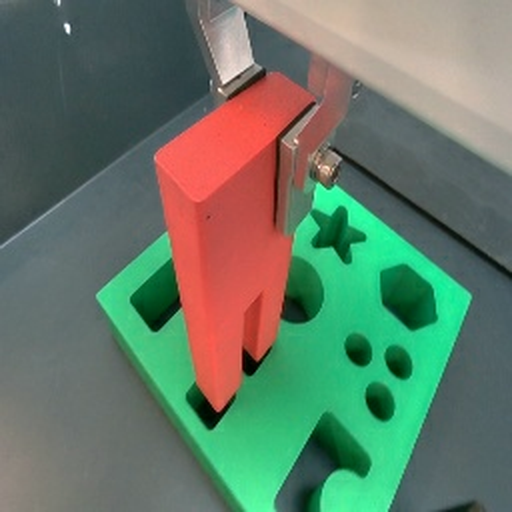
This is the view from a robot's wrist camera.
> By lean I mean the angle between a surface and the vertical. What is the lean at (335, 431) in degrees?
2
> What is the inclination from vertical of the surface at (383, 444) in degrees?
89
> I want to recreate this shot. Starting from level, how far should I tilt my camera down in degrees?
52
